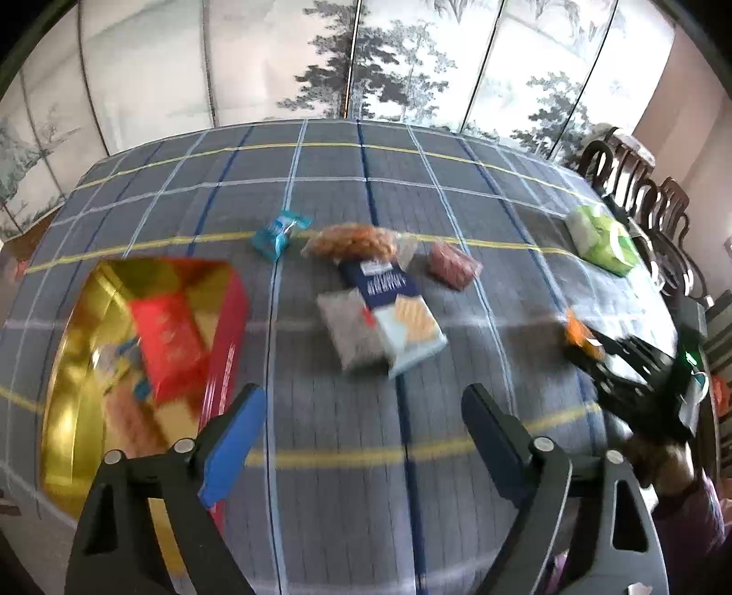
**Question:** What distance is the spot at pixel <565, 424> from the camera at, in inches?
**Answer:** 8.4 inches

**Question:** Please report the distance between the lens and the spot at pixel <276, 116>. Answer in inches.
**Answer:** 31.8 inches

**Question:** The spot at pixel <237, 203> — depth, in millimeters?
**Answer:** 309 millimeters

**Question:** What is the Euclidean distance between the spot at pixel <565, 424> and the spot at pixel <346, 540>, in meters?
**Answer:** 0.228 meters

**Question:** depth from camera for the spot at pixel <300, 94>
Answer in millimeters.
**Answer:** 743 millimeters

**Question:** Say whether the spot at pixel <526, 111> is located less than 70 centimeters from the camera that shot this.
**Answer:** no

